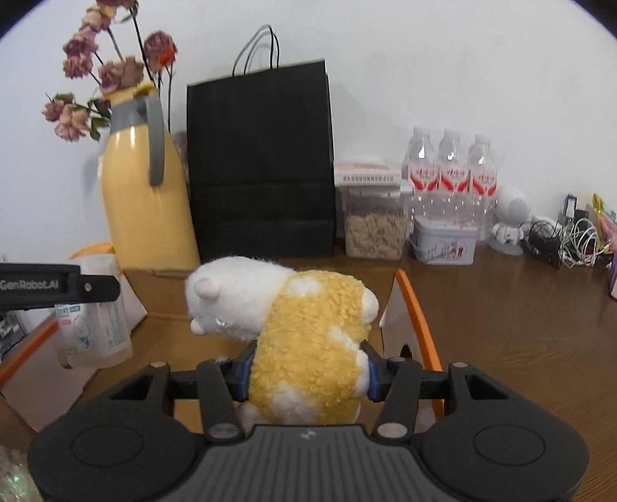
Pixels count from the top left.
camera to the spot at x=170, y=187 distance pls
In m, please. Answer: 0.360 m.
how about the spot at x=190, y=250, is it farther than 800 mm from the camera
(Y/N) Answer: N.
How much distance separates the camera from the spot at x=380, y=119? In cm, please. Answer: 47.4 cm.
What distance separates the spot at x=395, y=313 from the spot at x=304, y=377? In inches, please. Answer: 6.7 in.
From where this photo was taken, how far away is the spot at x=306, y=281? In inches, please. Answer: 5.5 in.
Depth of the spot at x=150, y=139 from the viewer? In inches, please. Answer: 11.3 in.
